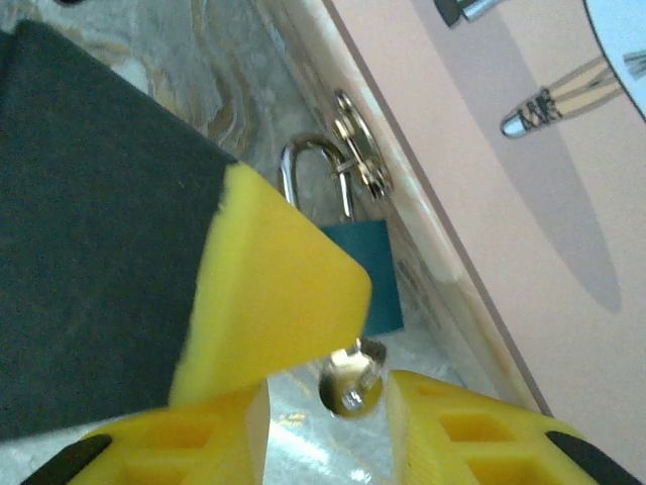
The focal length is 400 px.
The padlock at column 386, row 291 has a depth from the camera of 8.5 centimeters.
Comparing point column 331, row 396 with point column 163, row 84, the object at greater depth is point column 163, row 84.
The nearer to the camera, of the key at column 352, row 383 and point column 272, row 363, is point column 272, row 363.
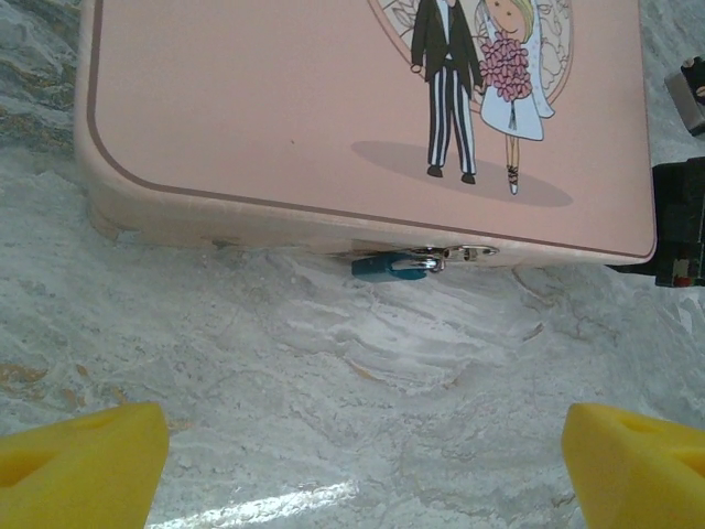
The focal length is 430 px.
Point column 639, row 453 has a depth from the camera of 6.9 centimeters.
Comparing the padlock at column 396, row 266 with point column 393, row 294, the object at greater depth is point column 393, row 294.
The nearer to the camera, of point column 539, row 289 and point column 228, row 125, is point column 228, row 125.
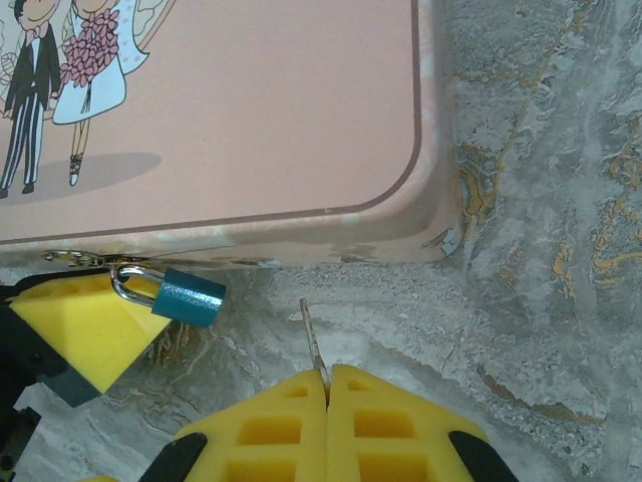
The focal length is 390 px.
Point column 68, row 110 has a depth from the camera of 13.0 centimeters.
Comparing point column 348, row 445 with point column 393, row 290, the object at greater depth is point column 393, row 290.
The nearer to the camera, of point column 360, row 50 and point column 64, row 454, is point column 360, row 50.
